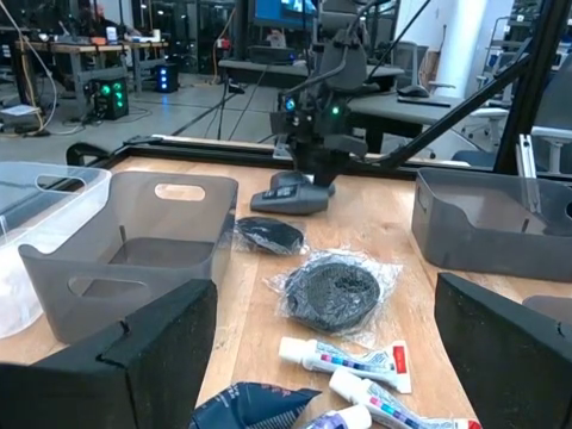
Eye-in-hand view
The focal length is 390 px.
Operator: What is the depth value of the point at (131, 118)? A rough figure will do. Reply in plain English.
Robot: The z-distance from the camera to the point at (131, 118) is 3.6m.
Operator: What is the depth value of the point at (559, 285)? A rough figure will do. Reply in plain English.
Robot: The z-distance from the camera to the point at (559, 285) is 0.4m.
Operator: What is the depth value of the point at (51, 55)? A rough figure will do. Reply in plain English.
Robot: The z-distance from the camera to the point at (51, 55) is 3.6m.
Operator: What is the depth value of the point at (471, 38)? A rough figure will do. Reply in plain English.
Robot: The z-distance from the camera to the point at (471, 38) is 4.1m.
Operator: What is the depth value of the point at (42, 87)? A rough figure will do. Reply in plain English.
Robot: The z-distance from the camera to the point at (42, 87) is 3.7m.
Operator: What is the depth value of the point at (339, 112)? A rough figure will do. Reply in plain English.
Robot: The z-distance from the camera to the point at (339, 112) is 0.5m.
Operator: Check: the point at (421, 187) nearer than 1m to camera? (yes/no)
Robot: Yes.
